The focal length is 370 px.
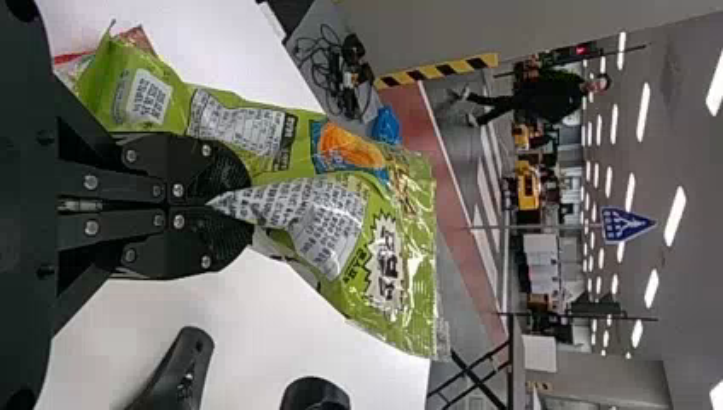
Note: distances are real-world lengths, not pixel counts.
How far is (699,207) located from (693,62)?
5.089 feet

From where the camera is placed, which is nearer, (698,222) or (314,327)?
(314,327)

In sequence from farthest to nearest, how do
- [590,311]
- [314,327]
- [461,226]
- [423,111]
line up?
1. [590,311]
2. [461,226]
3. [423,111]
4. [314,327]

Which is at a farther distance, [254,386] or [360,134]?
[360,134]

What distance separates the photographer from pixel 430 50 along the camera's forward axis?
215.6 centimetres

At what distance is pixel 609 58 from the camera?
551.0 centimetres

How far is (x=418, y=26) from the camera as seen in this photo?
2065 mm

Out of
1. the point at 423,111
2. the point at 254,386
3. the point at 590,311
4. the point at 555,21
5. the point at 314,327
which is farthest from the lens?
the point at 590,311

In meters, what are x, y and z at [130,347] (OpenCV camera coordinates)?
(-0.243, 0.148, 0.377)

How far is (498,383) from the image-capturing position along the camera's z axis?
194.06 inches

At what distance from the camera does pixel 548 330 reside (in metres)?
6.45

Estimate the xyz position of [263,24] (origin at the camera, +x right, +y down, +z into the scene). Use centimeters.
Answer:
(-14.8, -25.4, 52.4)

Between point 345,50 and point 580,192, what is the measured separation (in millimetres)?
6310

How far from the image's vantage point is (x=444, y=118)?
4.20 meters

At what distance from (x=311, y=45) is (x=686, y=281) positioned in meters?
4.85

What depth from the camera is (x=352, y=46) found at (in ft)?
7.01

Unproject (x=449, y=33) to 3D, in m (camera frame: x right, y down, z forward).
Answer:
(0.457, -0.947, 2.054)

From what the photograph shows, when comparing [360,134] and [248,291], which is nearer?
[248,291]

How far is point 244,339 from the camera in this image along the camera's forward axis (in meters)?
0.51

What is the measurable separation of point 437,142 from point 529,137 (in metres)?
4.50

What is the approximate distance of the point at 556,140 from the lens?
7.43 metres

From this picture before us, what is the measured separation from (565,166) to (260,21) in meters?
7.57

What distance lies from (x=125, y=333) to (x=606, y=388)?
6.14m
